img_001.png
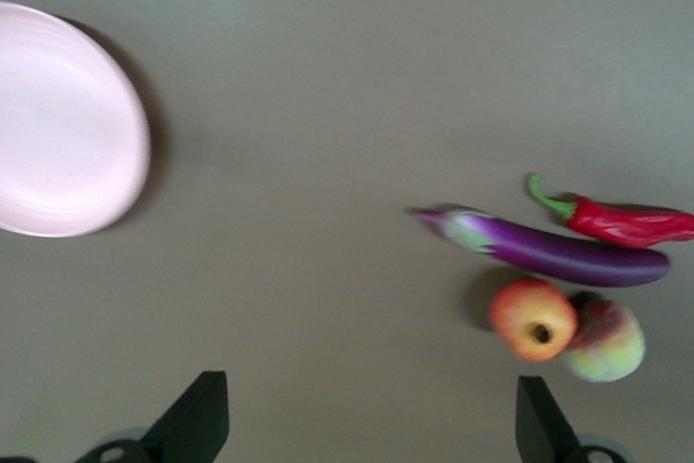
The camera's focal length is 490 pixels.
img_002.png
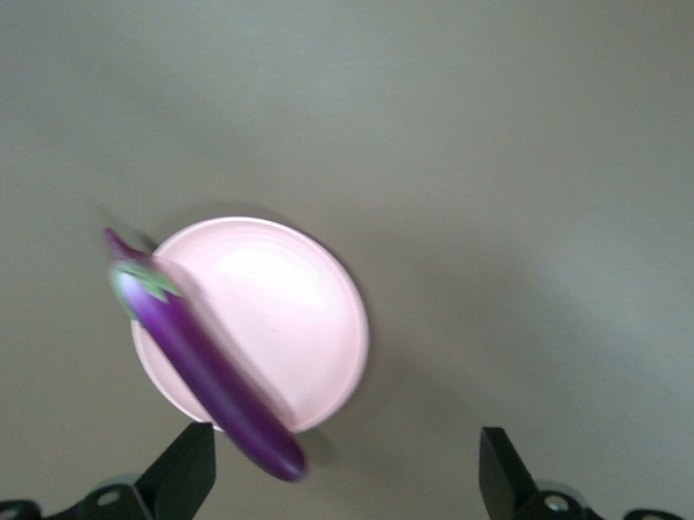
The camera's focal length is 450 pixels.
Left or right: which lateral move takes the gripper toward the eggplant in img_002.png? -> left
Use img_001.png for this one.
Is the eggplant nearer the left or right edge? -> right
